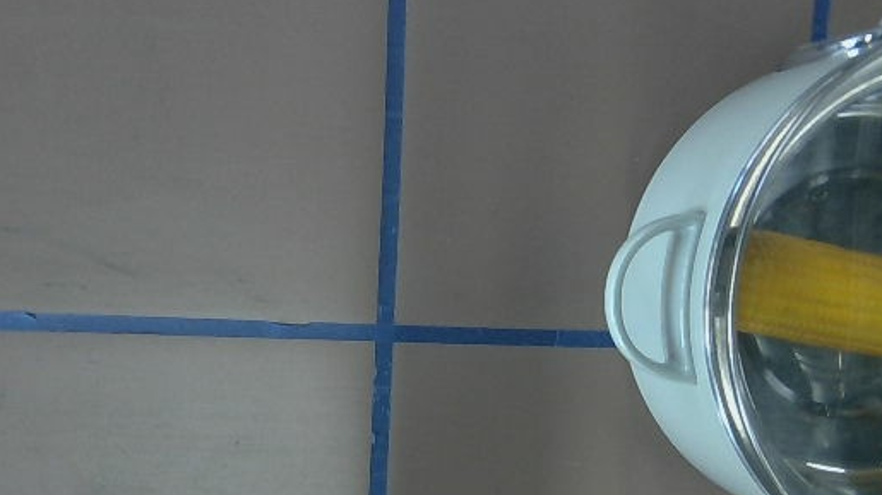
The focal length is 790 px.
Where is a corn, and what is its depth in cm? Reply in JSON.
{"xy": [821, 293], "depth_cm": 39.6}
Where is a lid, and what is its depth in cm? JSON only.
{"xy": [858, 271], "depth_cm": 39.8}
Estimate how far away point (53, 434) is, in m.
0.435
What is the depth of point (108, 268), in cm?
43.0
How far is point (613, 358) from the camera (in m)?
0.454
